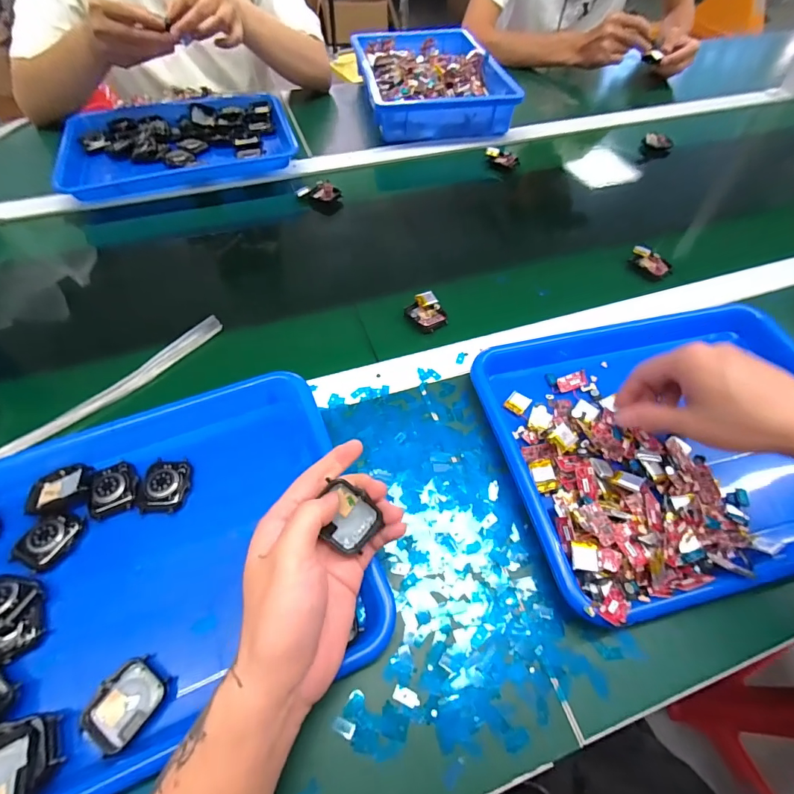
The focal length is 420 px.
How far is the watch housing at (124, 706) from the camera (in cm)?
27.1
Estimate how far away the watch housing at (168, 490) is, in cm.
35.0
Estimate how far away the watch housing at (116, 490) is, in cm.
34.7
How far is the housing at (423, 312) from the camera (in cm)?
47.7
